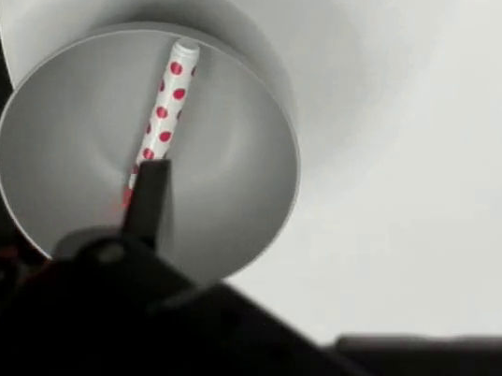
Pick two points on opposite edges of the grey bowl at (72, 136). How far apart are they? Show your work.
Actual span ≈ 16.8 cm
Edges: (0, 120), (297, 175)
Apparent span = √((297 − 0)² + (175 − 120)²) = 302 px
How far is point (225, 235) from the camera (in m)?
0.44
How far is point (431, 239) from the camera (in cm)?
49.6
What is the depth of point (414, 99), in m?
0.44
